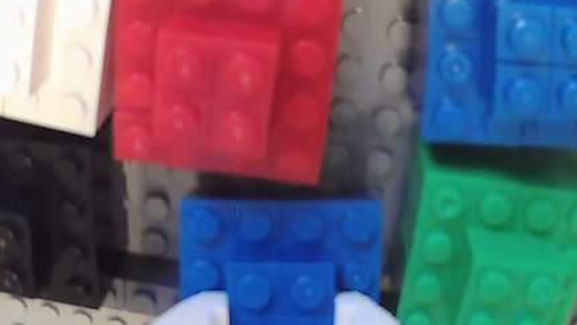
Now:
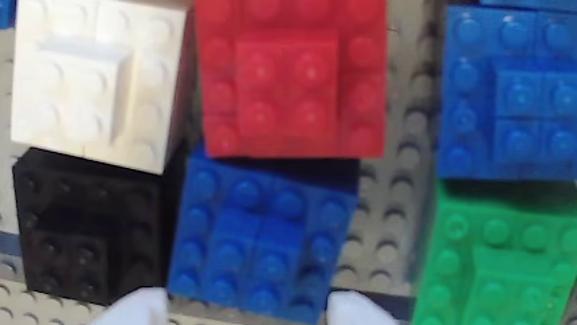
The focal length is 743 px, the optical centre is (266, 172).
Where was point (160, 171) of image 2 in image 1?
[91, 132]
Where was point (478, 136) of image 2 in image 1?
[473, 88]
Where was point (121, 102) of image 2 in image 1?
[43, 47]
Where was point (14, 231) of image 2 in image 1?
out of view
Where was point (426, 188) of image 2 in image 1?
[407, 161]
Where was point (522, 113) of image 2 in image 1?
[529, 55]
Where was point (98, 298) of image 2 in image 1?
[24, 289]
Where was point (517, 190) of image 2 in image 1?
[516, 160]
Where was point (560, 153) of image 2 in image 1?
[574, 106]
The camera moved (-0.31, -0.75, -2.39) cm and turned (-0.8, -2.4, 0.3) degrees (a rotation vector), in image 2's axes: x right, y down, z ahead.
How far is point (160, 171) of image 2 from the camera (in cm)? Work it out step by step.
Match in image 1: (91, 132)
Lens distortion: small
With the camera's turn undone = (91, 132) rotated by (0.8, 2.4, -0.3) degrees = (123, 123)
Disparity in y = 123 - 171 = -48 px
Pixels from centre = 123 - 172 = -49 px
Depth = (focal length × move down - pixels from centre × move ahead) / disparity = (743 × (-0.75) - (-49) × (-2.39)) / (-48) = (-557.25 - 117.11) / (-48) = -674.36 / (-48) = 14.0 cm
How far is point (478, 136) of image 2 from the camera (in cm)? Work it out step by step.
Match in image 1: (473, 88)
Lens distortion: too large to triangulate
Depth by eye ≈ 12.6 cm
